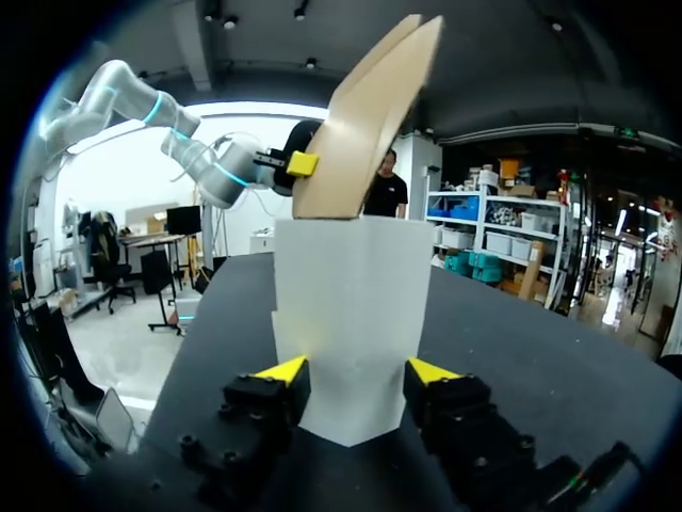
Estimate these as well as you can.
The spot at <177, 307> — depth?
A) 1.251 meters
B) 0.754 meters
A) 1.251 meters
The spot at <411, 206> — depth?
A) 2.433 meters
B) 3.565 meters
B) 3.565 meters
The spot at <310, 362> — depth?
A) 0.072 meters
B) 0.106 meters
B) 0.106 meters
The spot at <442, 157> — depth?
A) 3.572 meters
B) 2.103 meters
A) 3.572 meters
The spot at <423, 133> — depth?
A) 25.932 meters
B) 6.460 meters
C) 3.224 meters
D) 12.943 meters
C) 3.224 meters
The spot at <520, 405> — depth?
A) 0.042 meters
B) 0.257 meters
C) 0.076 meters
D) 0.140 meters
D) 0.140 meters
